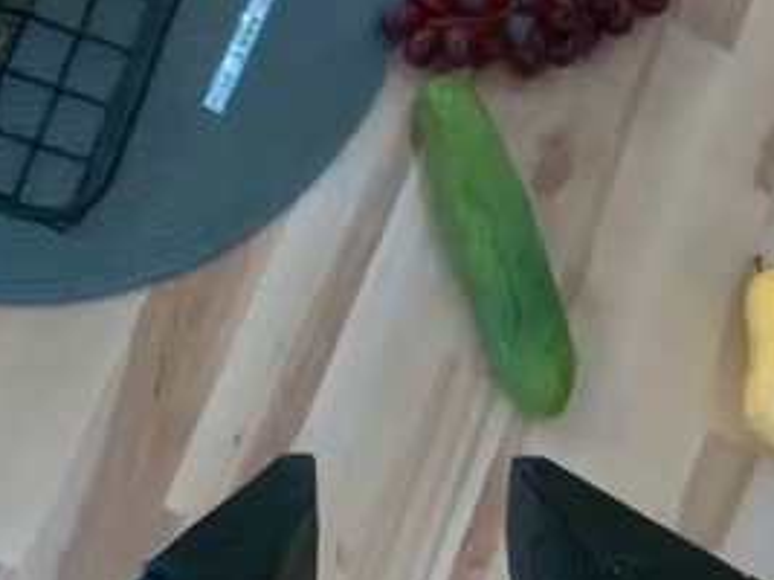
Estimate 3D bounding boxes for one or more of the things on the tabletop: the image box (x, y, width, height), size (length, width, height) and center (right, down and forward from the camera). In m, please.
green cucumber: [415, 75, 162, 343]; [0.158, 0.039, 0.036]; [0.045, -0.019, 0.432] m

